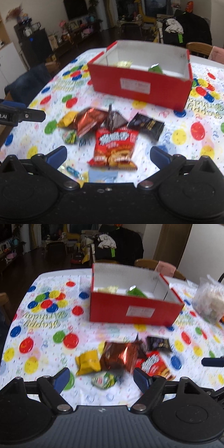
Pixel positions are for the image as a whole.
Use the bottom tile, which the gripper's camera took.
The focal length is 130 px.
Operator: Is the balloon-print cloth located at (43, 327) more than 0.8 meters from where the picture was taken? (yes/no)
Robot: No
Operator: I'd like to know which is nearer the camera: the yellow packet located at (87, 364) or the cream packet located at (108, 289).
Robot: The yellow packet
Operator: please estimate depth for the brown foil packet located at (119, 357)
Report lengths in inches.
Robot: 10.0 inches
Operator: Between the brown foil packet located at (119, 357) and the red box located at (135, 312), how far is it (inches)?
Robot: 6.2 inches
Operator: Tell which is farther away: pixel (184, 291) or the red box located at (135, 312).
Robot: Pixel (184, 291)
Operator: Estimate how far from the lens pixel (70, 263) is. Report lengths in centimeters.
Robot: 231.7 centimeters
